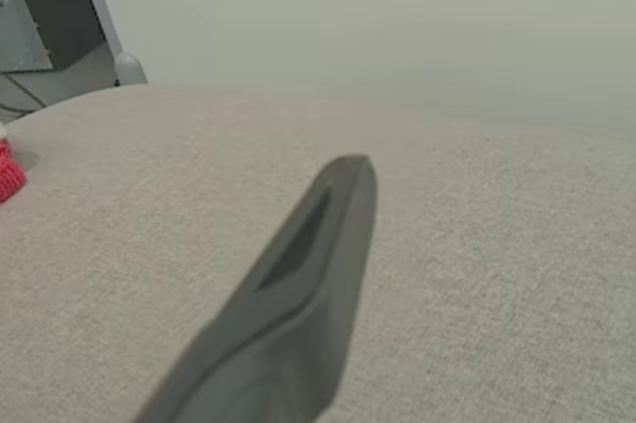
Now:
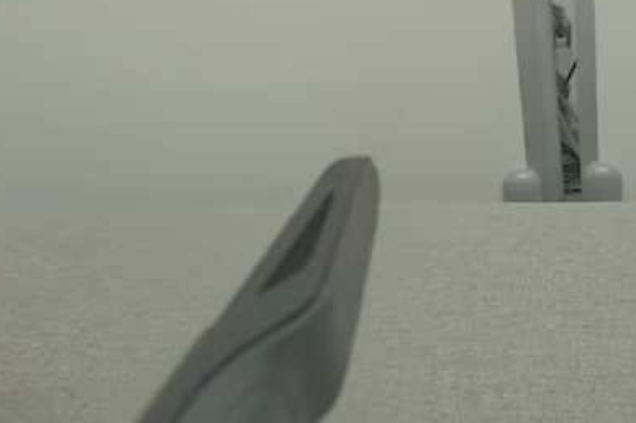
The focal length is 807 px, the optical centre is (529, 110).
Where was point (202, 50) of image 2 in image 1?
out of view
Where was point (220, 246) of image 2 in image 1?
out of view
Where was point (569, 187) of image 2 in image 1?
out of view
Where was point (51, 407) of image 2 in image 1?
[522, 386]
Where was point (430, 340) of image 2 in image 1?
out of view
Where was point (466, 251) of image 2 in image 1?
out of view
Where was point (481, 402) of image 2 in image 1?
out of view
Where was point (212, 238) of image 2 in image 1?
out of view
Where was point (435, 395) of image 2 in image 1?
out of view
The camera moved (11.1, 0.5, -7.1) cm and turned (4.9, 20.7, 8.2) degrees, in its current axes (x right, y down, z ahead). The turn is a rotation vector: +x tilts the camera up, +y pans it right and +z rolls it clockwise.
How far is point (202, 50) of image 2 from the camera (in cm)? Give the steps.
Same point in image 1: out of view, so can't triangulate
Estimated depth ≈ 73.9 cm
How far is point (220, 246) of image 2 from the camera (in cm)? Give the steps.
Same point in image 1: out of view, so can't triangulate
Estimated depth ≈ 44.9 cm
